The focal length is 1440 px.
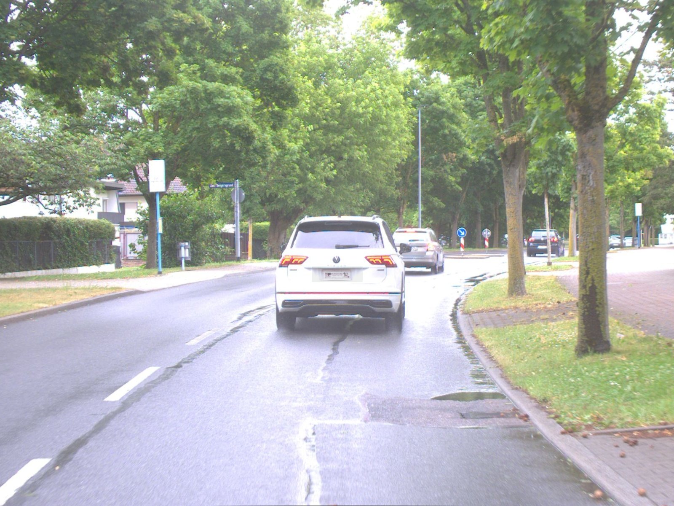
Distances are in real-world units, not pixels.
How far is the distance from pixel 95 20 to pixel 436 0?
795cm

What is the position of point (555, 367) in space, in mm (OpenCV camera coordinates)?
(2243, 1167, 14849)

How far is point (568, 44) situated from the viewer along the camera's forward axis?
13294 mm

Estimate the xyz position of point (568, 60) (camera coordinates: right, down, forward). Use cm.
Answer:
(214, -177, 1334)

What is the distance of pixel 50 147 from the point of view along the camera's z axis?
40962mm

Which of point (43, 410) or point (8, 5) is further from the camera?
point (8, 5)

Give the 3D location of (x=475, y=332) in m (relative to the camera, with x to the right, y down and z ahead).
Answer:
(2.03, 1.15, 21.14)

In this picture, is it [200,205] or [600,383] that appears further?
[200,205]

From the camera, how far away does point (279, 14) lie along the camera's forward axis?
47512 mm

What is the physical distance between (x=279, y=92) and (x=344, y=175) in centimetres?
2555

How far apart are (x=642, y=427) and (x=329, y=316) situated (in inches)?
361

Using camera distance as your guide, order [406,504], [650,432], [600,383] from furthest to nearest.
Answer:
[600,383], [650,432], [406,504]

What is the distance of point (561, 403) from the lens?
483 inches

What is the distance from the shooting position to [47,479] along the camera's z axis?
8.72 meters

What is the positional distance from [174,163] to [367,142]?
114ft

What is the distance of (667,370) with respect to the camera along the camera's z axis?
1359cm

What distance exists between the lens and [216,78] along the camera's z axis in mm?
50966

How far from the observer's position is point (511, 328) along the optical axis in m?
21.1

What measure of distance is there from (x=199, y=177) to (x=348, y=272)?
29331 mm

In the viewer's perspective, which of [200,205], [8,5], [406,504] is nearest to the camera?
[406,504]

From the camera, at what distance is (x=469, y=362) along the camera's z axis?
54.6 feet

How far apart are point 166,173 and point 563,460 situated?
107 feet
